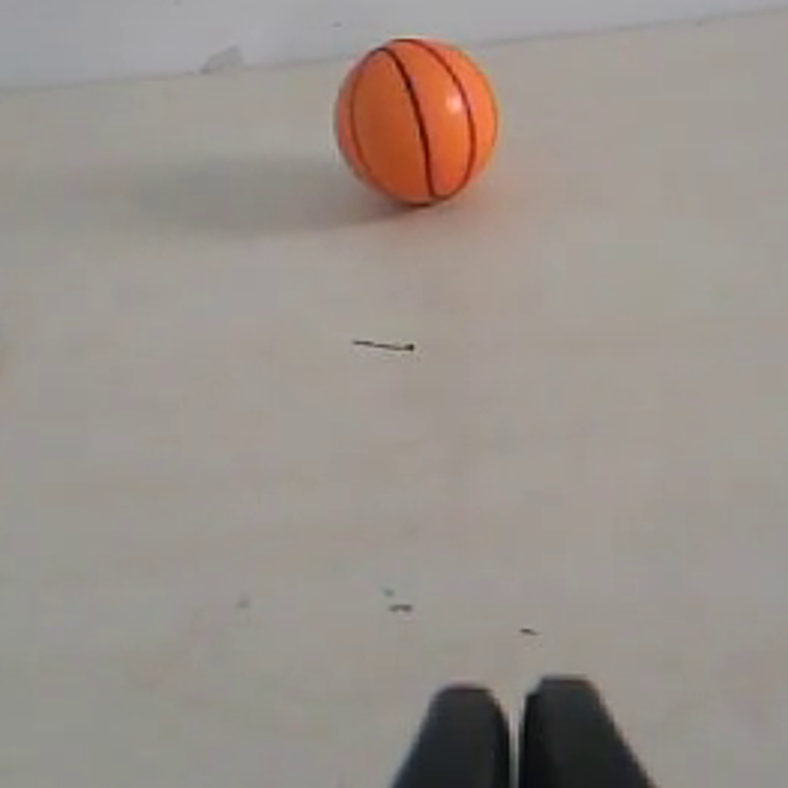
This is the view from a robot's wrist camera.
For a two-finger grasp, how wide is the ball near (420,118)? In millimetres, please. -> approx. 59 millimetres
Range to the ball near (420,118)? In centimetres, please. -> approx. 51.1 centimetres
